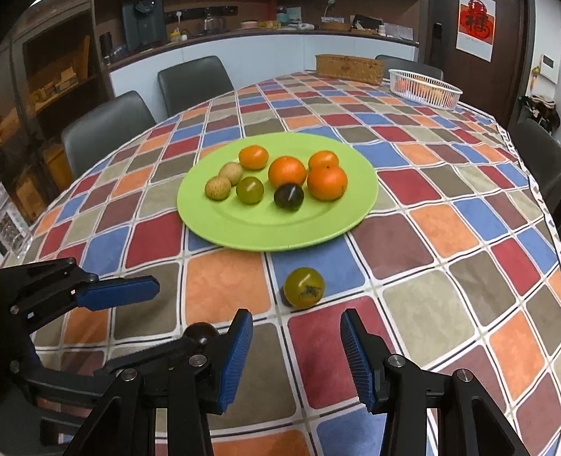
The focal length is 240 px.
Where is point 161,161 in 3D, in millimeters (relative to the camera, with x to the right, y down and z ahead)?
(-201, -115, 362)

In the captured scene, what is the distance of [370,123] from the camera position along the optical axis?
41.2 cm

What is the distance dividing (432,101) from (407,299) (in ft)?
2.342

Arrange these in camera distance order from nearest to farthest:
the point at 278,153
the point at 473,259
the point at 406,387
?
the point at 406,387
the point at 473,259
the point at 278,153

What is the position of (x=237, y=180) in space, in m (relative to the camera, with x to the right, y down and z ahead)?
(-0.047, -0.053, 0.262)

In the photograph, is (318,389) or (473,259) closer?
(318,389)

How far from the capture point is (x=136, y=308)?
0.173 m

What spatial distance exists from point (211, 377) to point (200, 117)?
0.569m

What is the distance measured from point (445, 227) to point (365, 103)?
440mm

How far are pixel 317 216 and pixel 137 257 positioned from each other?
18.4 centimetres

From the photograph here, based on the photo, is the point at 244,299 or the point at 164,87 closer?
the point at 244,299

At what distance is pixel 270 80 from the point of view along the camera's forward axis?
2.548ft

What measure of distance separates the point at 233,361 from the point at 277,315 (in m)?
0.084

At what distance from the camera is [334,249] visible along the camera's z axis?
0.202 metres

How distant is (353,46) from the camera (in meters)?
1.409

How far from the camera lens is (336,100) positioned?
52.9cm

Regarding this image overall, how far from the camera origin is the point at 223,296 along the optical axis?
178mm

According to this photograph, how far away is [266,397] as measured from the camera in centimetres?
12.3

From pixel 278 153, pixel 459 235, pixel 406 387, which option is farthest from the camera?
pixel 278 153

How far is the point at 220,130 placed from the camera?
42.4 centimetres

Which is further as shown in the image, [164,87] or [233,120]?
[164,87]

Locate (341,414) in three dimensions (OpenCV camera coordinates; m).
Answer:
(0.035, 0.112, 0.110)

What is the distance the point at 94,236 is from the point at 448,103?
2.983ft
